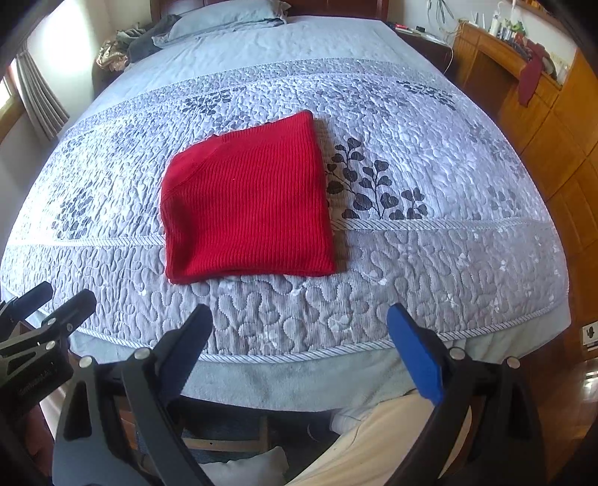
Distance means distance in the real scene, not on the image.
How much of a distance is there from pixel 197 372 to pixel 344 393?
171mm

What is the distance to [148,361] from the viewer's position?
6.7 cm

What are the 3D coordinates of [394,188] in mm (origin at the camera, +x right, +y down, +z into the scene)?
(136, -82, 304)

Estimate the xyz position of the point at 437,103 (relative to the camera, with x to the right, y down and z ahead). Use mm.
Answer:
(342, -354, 413)

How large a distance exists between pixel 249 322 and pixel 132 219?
0.270 meters

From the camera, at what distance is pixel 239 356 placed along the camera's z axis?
227mm

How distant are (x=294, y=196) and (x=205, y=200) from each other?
0.367 feet

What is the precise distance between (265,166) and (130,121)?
0.587m

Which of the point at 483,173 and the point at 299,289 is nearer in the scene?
the point at 299,289

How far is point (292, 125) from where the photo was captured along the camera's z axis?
32.5cm

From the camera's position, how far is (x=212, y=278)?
0.258 m

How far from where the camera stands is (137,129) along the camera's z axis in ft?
1.516

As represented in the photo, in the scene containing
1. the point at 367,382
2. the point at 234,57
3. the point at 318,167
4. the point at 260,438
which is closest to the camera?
the point at 367,382

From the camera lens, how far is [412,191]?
11.81 inches

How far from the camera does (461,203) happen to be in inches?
11.24

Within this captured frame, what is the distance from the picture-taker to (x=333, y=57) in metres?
0.557

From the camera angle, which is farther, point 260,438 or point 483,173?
point 260,438

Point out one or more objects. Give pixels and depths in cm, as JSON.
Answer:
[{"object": "grey quilted bedspread", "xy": [429, 243], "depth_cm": 26.3}, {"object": "red knitted garment", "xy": [246, 209], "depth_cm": 26.7}]
